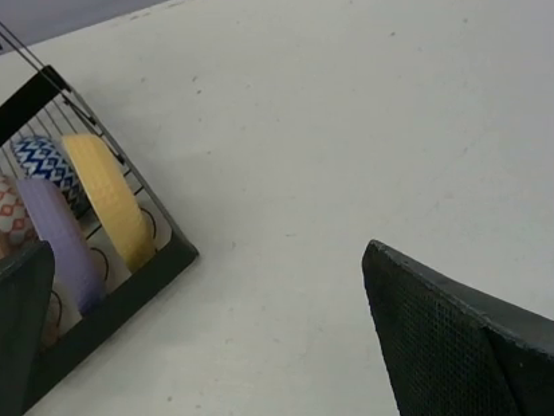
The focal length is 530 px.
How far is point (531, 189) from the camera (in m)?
0.434
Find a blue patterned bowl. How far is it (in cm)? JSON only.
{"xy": [39, 153], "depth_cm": 57.3}
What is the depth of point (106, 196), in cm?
45.8
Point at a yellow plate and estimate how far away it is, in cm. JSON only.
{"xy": [110, 196], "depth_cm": 46.0}
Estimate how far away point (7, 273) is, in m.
0.116
